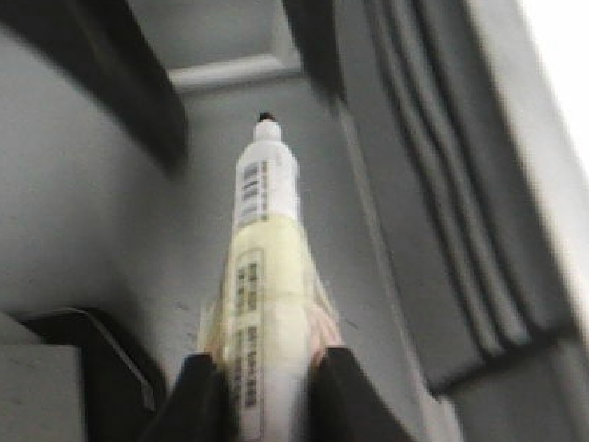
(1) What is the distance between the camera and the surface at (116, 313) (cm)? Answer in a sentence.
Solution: The estimated depth of the surface at (116, 313) from the camera is 109.1 centimeters.
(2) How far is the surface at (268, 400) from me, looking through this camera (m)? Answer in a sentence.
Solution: The depth of the surface at (268, 400) is 0.102 meters.
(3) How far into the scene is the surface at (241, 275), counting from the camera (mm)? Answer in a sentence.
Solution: The surface at (241, 275) lies at roughly 127 millimeters from the camera.
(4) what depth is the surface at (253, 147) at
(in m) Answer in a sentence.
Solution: In this image, the depth of the surface at (253, 147) is roughly 0.159 meters.
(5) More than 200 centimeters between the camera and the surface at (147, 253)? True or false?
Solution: False
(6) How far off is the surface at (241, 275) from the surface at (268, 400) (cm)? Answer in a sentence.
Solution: Taking depth into account, the surface at (268, 400) and the surface at (241, 275) are 3.0 centimeters apart.
